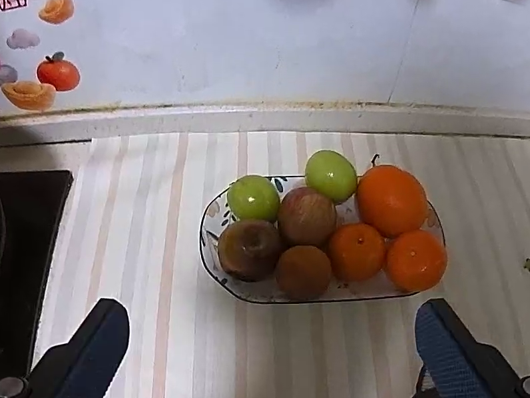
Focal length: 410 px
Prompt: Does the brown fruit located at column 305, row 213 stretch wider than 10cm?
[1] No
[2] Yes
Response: [1] No

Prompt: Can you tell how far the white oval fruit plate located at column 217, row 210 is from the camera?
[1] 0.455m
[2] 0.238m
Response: [1] 0.455m

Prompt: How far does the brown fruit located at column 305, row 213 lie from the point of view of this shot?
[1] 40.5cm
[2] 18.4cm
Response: [1] 40.5cm

